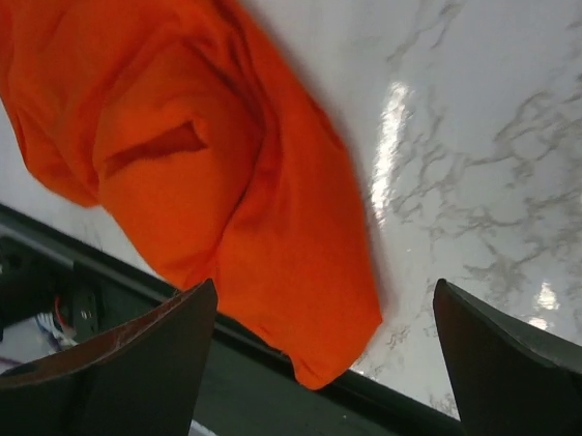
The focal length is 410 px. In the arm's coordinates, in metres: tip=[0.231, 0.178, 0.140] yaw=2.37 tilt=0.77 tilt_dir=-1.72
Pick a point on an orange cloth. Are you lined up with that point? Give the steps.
Orange cloth: pixel (156, 108)
Where the gripper would land if it went straight down: (422, 223)
Offset right in the image: about -0.160 m
Offset up in the image: about 0.072 m
Image right, in the arm's axes = (cos(yaw), sin(yaw)) = (cos(2.37), sin(2.37)) = (-0.717, 0.697)
Image up, in the arm's axes = (-sin(yaw), cos(yaw)) = (-0.697, -0.717)
Move = offset right * image right + offset up * image up = -0.160 * (-0.717, 0.697) + 0.072 * (-0.697, -0.717) = (0.065, -0.163) m
Target = tip + move = (0.231, 0.178) + (0.065, -0.163) = (0.296, 0.015) m
Length of the move = sqrt(0.065^2 + (-0.163)^2) = 0.175 m
Lined up (within 0.02 m)? 0.175 >= 0.02, so no
